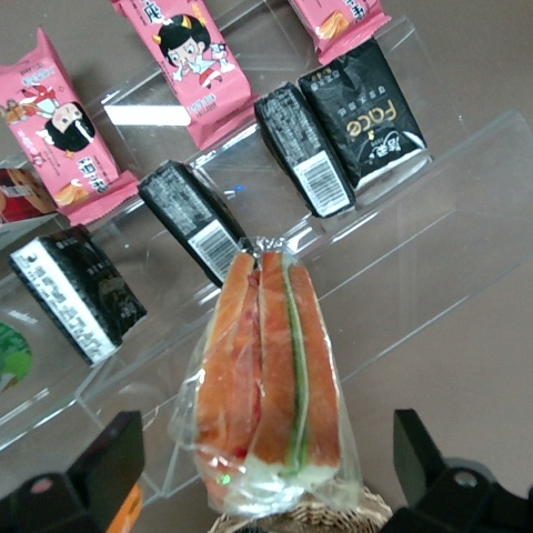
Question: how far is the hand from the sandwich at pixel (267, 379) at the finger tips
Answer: Around 1.3 cm

